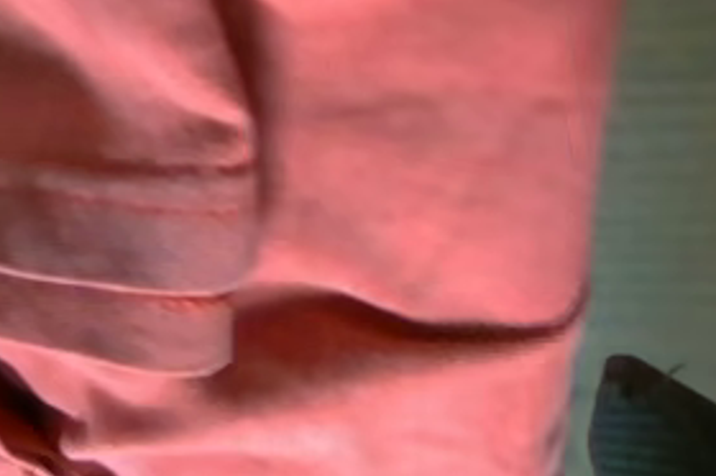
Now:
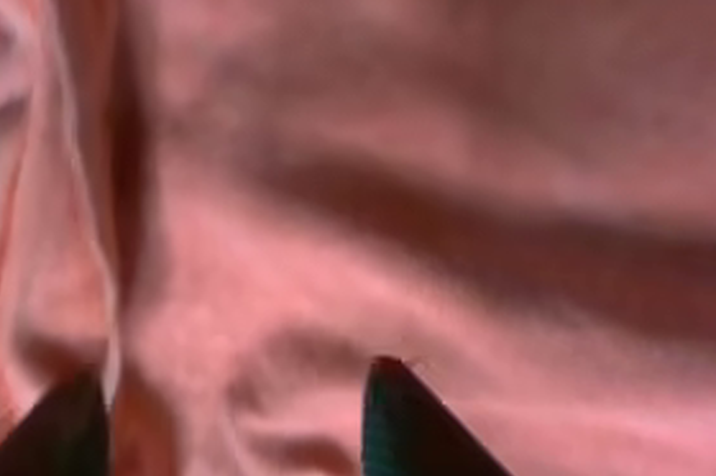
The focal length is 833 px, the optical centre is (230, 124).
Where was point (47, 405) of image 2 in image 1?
on the gripper
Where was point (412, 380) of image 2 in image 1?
on the gripper
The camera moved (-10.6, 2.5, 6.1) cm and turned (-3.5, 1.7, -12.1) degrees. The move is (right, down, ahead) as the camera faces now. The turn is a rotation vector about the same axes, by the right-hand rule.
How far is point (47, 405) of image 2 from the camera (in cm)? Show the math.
In image 1: it moves with the camera, so can't triangulate
Depth by eye ~ 8.1 cm
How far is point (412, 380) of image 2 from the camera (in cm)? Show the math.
In image 1: it moves with the camera, so can't triangulate
Depth by eye ~ 8.5 cm
